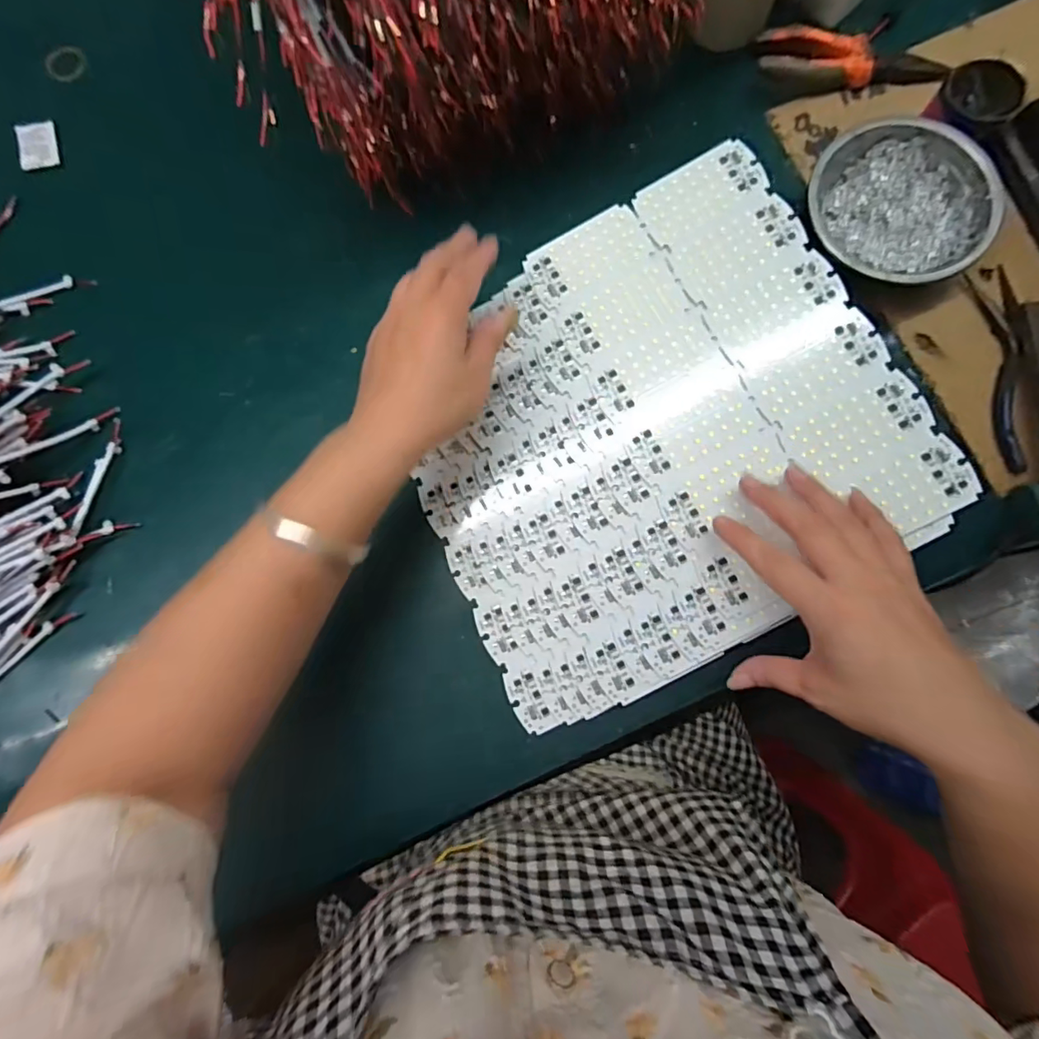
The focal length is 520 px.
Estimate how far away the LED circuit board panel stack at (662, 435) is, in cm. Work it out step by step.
Opposite edges: (448, 570), (876, 326)
Real size ≈ 34.6 cm
Size in pixels = √((876 − 448)² + (570 − 326)²) = 493 px
Distance from the camera = focal length × real size ÷ size in pixels = 520 × 34.6 ÷ 493 = 36.5 cm
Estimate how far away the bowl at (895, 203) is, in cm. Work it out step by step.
Opposite edges: (807, 199), (1007, 199)
Real size ≈ 14.6 cm
Size in pixels = 1007 − 807 = 200 px
Distance from the camera = focal length × real size ÷ size in pixels = 520 × 14.6 ÷ 200 = 38.0 cm
